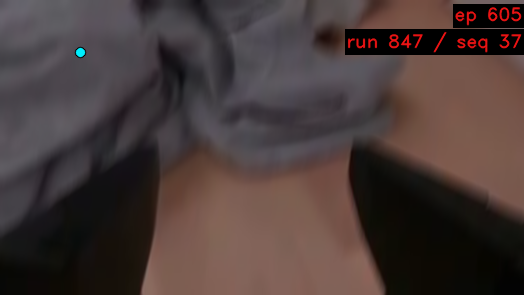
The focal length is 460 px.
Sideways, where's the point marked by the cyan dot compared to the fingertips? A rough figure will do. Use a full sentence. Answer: The lateral shift required before the jaws line up with the point marked by the cyan dot is 0.07 m left.
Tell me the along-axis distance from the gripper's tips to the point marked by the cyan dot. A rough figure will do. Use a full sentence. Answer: The forward distance from the fingertips along the gripper's pointing direction to the point marked by the cyan dot is 0.10 m.
